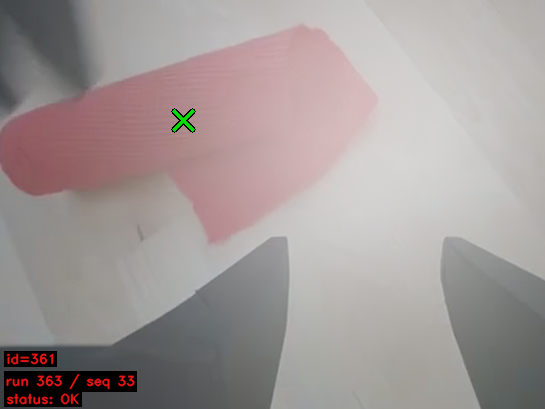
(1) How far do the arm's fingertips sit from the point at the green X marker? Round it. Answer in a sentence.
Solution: Measured at the fingertips, my distance to the point at the green X marker is 4 in.
